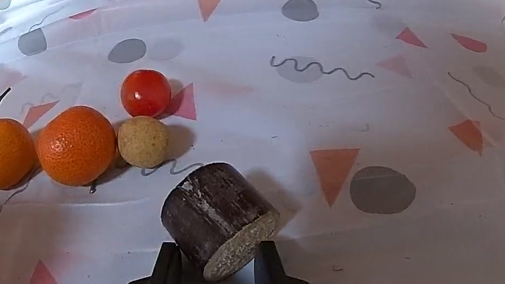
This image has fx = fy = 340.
> If the red tomato near <145, 93> and the dark sugarcane chunk near <219, 221> swapped places, would the red tomato near <145, 93> end up farther from the camera than it is now?
Options: yes | no
no
> If this picture were rotated 90 degrees counterclockwise, which of the dark sugarcane chunk near <219, 221> or the red tomato near <145, 93> would be further left?
Options: the red tomato | the dark sugarcane chunk
the red tomato
